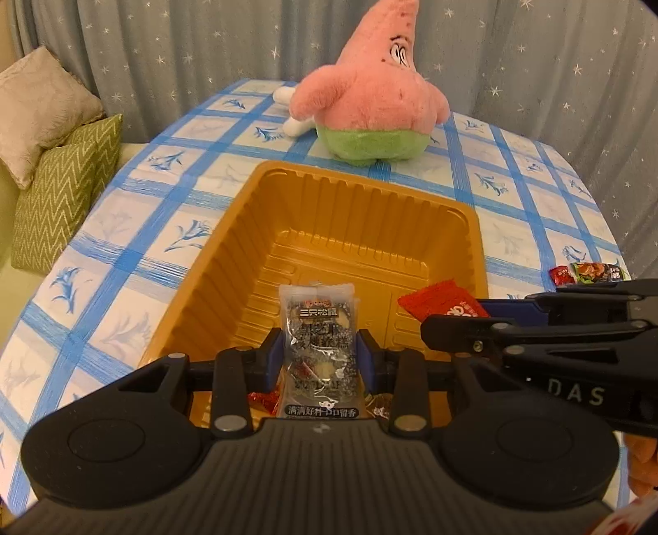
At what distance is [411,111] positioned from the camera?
30.8 centimetres

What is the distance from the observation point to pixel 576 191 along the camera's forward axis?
0.422 metres

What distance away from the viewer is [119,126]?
2.231 ft

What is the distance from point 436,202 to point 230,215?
0.591 ft

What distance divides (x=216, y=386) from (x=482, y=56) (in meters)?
0.683

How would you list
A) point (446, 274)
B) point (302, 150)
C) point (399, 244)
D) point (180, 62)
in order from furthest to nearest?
point (180, 62), point (302, 150), point (399, 244), point (446, 274)

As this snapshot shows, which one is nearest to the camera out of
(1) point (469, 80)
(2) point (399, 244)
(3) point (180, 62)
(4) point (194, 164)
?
(2) point (399, 244)

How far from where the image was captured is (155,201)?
0.331 metres

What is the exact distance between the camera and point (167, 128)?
44.7 cm

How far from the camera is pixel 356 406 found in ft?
0.434

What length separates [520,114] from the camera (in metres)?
0.565

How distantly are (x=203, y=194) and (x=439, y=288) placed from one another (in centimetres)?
28.9

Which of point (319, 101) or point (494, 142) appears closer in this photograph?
point (319, 101)

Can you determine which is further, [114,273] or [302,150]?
[302,150]

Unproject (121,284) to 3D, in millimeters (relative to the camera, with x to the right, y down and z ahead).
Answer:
(-197, 24, 257)

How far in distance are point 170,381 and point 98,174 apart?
33.31 inches

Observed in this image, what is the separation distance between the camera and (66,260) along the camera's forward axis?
0.264 metres

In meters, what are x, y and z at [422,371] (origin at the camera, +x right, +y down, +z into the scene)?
(0.031, 0.033, 0.085)

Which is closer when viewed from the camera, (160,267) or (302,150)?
(160,267)

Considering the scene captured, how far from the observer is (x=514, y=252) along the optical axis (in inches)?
12.28

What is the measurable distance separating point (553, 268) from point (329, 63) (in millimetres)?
611

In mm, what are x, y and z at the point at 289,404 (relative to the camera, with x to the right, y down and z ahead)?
(-15, 67, 132)

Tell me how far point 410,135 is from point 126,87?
0.924 m
